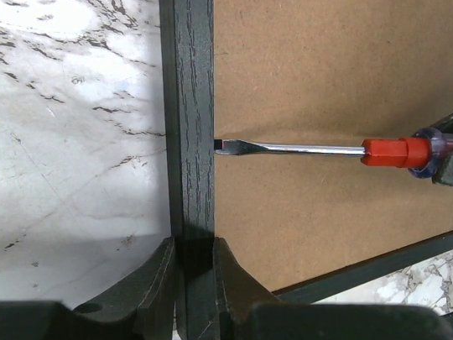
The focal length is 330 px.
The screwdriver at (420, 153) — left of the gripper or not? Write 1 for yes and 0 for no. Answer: 0
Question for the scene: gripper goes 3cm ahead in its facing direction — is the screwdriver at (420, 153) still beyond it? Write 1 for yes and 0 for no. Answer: 0
